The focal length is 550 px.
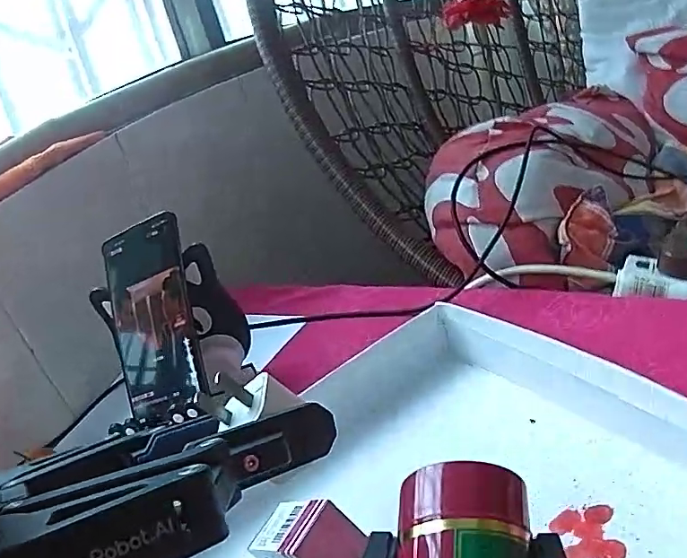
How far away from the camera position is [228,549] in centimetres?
29.5

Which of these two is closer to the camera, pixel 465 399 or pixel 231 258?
pixel 465 399

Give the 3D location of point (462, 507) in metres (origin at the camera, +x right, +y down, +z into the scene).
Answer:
(0.022, 0.043, 0.096)

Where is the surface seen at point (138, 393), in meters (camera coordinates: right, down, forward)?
(-0.161, 0.079, 0.401)

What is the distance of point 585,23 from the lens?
73.1 centimetres

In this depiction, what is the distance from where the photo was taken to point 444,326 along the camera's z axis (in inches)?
14.51

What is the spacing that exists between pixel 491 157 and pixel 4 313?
1.571 ft

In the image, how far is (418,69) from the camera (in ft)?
2.174

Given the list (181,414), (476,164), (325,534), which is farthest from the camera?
(476,164)

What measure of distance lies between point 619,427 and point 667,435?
0.031 m

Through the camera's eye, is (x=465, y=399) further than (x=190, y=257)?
No

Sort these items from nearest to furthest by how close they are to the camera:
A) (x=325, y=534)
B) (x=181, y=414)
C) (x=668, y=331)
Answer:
1. (x=325, y=534)
2. (x=668, y=331)
3. (x=181, y=414)

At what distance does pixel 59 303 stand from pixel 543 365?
468mm

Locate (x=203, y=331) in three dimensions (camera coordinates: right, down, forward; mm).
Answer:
(-112, 37, 429)

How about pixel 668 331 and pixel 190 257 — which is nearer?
pixel 668 331

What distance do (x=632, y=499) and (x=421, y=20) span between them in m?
0.639

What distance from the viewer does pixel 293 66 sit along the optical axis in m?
0.527

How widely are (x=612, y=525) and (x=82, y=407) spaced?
517mm

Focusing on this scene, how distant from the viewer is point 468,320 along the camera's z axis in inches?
13.63

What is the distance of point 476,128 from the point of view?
1.718 ft

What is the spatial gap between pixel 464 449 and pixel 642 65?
0.631 meters

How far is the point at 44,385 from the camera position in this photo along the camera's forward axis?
0.502 meters

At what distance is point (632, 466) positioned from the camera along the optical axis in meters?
0.235
